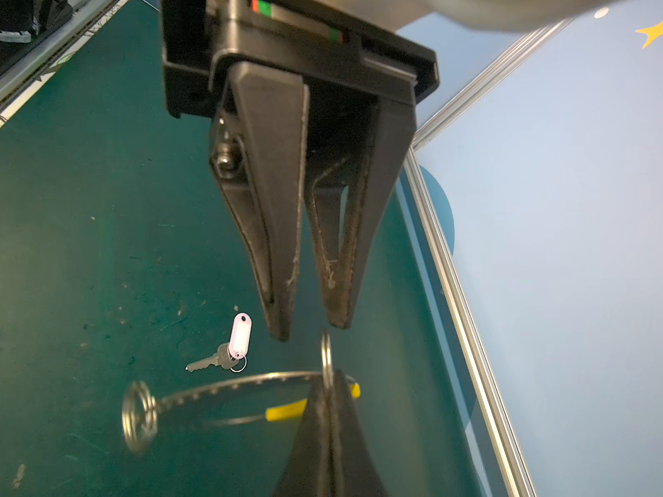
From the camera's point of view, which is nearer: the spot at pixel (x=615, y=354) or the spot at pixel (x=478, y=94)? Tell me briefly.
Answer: The spot at pixel (x=615, y=354), by the look of it.
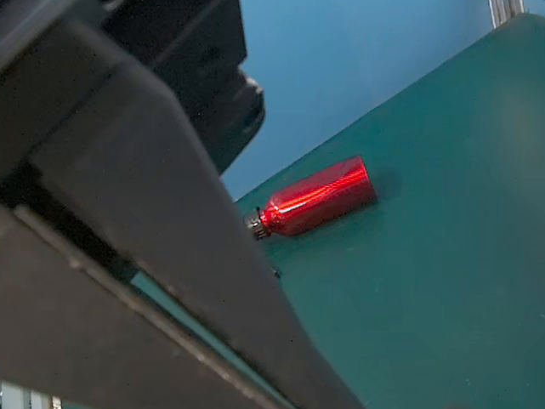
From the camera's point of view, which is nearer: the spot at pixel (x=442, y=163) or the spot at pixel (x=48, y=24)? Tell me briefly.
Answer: The spot at pixel (x=48, y=24), by the look of it.
